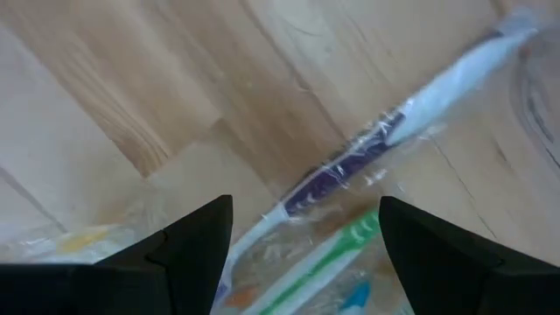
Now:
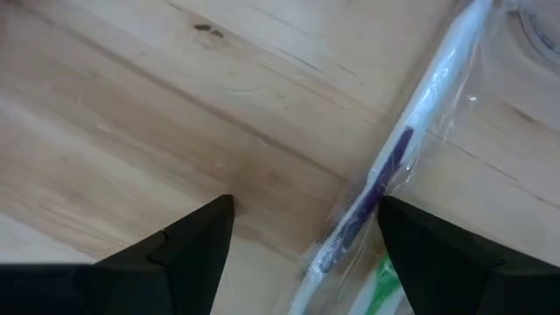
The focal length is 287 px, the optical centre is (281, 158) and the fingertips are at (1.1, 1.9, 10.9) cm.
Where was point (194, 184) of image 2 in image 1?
[221, 92]
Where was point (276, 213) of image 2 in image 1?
[277, 146]
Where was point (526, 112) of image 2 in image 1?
[503, 151]
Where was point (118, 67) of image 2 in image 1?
out of view
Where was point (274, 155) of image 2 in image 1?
[298, 96]
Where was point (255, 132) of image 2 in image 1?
[292, 71]
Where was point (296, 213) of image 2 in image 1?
[293, 153]
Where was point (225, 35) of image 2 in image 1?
out of view
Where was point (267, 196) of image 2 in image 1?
[276, 128]
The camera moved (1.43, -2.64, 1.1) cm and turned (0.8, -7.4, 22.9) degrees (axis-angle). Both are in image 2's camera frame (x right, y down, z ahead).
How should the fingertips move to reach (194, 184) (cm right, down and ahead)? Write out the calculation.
Match in image 1: (221, 92)
Lens distortion: small
Without the rotation = (221, 92) rotated by (-0.8, 7.4, -22.9) degrees = (239, 118)
Parallax in y = 118 - 184 = -66 px
Pixels from centre = 118 - 158 = -40 px
Depth = (focal length · move down - pixels from centre · move ahead) / parallax = (287 · (-2.64) - (-40) · 1.1) / (-66) = (-757.68 - (-44)) / (-66) = -713.68 / (-66) = 10.8 cm
Right of the camera = (x - centre x) · depth / focal length = (194 - 281) · 10.8 / 287 = -3.3 cm
Down from the camera = (y - centre y) · depth / focal length = (184 - 158) · 10.8 / 287 = 1.0 cm
From the fingertips = (right, down, depth) - fingertips = (-3.3, 1.0, 10.8) - (1.1, 1.9, 10.9) = (-4.4, -0.9, -0.1) cm
Between the fingers? maybe
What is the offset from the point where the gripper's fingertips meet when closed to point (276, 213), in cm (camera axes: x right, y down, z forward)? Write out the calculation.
Match in image 1: (277, 146)
Lens distortion: small
Without the rotation = (277, 146) rotated by (-0.8, 7.4, -22.9) degrees = (310, 145)
Parallax in y = 145 - 213 = -68 px
Pixels from centre = 145 - 158 = -13 px
Depth = (focal length · move down - pixels from centre · move ahead) / parallax = (287 · (-2.64) - (-13) · 1.1) / (-68) = (-757.68 - (-14.3)) / (-68) = -743.38 / (-68) = 10.9 cm
Right of the camera = (x - centre x) · depth / focal length = (276 - 281) · 10.9 / 287 = -0.2 cm
Down from the camera = (y - centre y) · depth / focal length = (213 - 158) · 10.9 / 287 = 2.1 cm
From the fingertips = (right, down, depth) - fingertips = (-0.2, 2.1, 10.9) - (1.1, 1.9, 10.9) = (-1.3, 0.2, 0.0) cm
Between the fingers? yes
